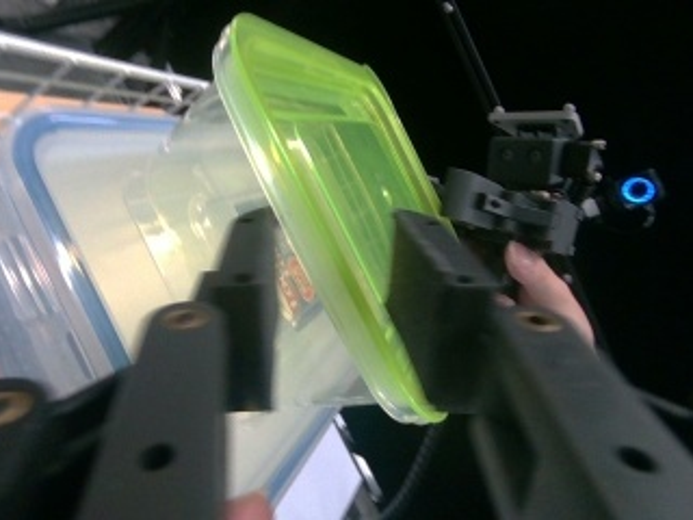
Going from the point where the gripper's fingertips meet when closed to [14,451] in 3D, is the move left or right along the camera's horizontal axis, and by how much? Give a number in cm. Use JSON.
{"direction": "left", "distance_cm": 3.1}

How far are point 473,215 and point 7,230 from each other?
8.40 inches

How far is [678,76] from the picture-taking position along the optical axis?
3.473ft

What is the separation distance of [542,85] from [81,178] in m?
1.21

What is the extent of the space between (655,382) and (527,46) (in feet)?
2.77

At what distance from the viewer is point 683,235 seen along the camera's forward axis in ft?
3.63

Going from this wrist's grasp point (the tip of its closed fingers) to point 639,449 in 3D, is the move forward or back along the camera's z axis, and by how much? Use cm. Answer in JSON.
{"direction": "back", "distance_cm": 5.7}

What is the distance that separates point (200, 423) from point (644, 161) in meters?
1.27

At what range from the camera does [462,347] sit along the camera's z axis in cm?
8.3

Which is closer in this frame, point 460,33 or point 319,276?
point 319,276

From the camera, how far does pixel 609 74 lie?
1.10 m

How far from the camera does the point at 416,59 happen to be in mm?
1205

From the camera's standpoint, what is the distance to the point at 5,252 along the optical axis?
0.11m

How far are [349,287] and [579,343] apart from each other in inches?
2.14

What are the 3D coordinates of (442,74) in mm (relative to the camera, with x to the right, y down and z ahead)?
(238, -464, 1200)

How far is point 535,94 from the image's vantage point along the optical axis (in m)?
1.15

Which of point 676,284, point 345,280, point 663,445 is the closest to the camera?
point 663,445

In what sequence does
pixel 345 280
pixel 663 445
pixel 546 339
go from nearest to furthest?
pixel 663 445, pixel 546 339, pixel 345 280

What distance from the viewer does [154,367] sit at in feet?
0.21

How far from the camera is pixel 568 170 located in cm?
32.2

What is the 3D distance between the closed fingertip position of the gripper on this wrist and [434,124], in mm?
1196

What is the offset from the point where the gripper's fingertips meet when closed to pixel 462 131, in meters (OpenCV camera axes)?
(0.295, -0.321, 1.110)

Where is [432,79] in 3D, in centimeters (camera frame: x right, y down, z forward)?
(21.3, -45.6, 120.8)

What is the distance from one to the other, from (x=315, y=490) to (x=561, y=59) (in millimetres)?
1064

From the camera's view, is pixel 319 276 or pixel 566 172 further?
pixel 566 172

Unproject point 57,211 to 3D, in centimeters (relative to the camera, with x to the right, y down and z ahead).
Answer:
(-7.2, -1.2, 11.0)

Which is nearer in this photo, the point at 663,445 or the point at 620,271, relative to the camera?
the point at 663,445
